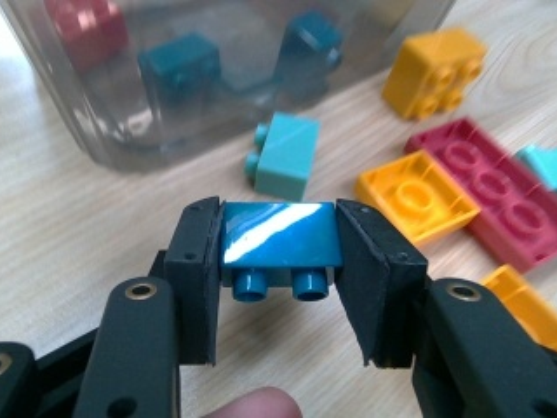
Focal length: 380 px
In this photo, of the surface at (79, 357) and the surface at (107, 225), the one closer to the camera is the surface at (79, 357).
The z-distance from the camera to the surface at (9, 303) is 113 millimeters.
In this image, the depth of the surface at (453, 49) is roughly 166 millimeters.
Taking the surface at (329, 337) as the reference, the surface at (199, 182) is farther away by 28 millimeters.
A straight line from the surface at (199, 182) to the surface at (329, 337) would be 76 millimeters long.
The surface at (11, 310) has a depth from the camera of 112 millimeters.
